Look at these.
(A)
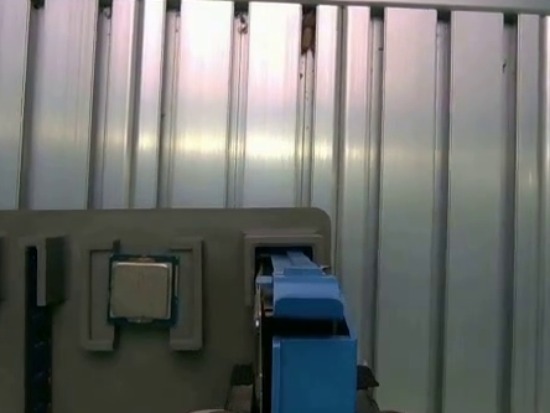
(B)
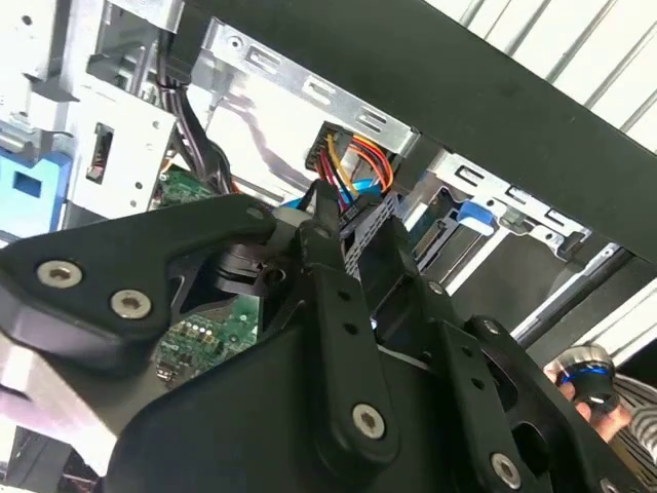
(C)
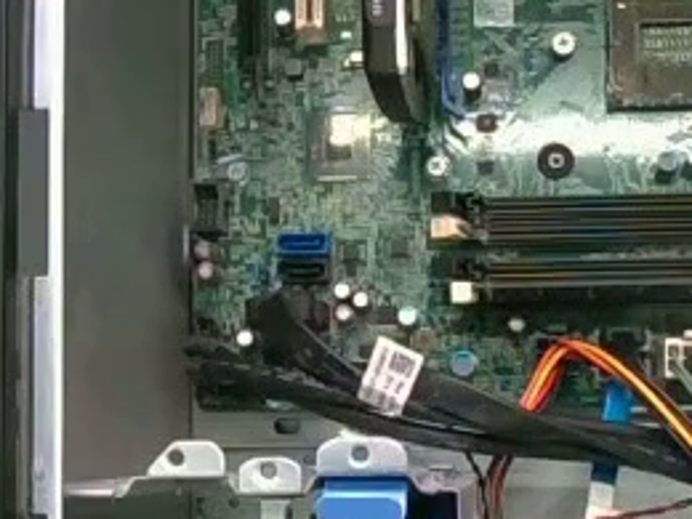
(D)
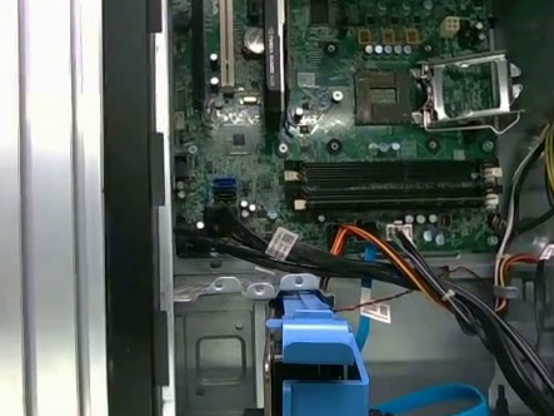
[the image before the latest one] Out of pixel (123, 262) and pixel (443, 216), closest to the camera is pixel (123, 262).
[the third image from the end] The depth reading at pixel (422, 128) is 6 in.
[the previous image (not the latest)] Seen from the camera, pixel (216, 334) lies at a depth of 14 in.
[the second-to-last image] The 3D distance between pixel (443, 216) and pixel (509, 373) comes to 2 in.
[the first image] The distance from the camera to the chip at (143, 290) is 10 in.
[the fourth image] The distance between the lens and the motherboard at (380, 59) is 15 in.
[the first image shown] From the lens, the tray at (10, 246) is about 11 in away.
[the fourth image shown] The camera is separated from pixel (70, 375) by 14 in.
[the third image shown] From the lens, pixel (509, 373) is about 13 in away.
